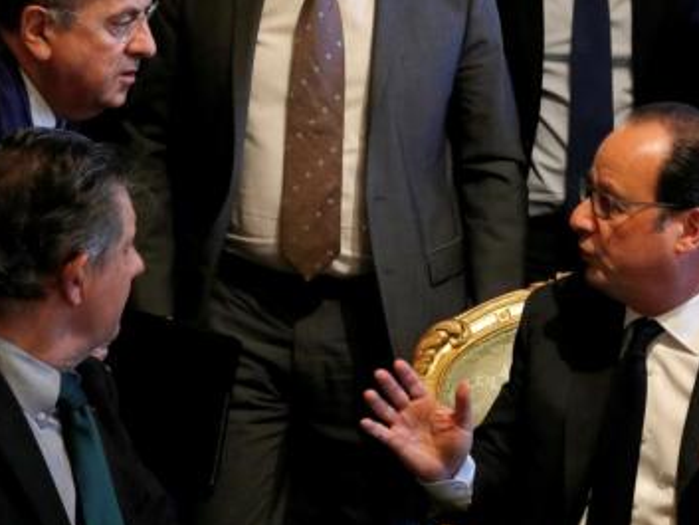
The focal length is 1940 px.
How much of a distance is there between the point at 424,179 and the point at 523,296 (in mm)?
366

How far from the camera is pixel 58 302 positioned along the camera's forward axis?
225 centimetres

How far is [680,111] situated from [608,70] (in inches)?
31.1

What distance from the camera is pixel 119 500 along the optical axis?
234cm

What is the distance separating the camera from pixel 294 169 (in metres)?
3.00

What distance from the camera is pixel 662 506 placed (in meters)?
2.46

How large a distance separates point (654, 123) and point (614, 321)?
0.90ft

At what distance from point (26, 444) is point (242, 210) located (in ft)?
2.98

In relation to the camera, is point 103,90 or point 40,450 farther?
point 103,90

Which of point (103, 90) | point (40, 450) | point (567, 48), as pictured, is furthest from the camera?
point (567, 48)

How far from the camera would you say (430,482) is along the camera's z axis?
2443 mm

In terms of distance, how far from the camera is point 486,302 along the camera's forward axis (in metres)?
2.83

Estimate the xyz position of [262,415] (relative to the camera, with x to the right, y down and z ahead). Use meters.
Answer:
(-0.13, 0.24, 3.05)

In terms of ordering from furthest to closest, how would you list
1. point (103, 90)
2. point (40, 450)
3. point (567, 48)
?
point (567, 48) → point (103, 90) → point (40, 450)

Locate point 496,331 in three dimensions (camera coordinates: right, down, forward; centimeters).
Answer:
(21, 10, 274)

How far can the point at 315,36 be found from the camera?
3017 mm

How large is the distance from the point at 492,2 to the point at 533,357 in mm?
774

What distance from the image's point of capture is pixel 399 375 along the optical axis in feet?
7.71

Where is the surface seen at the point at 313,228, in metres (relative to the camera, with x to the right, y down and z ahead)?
(-0.05, -0.05, 2.99)

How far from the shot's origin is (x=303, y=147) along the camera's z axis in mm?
3004

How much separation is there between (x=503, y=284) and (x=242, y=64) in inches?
21.0

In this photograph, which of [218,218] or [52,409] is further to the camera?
[218,218]

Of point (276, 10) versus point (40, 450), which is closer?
point (40, 450)
